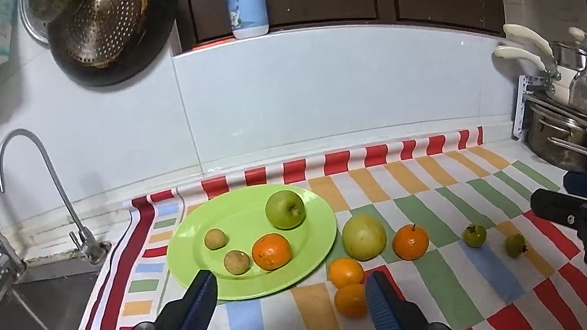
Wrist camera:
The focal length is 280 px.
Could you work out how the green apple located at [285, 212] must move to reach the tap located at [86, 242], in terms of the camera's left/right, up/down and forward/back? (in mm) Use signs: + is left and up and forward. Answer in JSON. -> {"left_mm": 333, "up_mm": -55, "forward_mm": 28}
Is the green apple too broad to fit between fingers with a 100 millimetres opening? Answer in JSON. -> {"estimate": false}
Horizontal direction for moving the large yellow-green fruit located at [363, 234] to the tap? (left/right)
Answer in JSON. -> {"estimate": "left"}
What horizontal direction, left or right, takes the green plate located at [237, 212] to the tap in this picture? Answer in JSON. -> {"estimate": "left"}
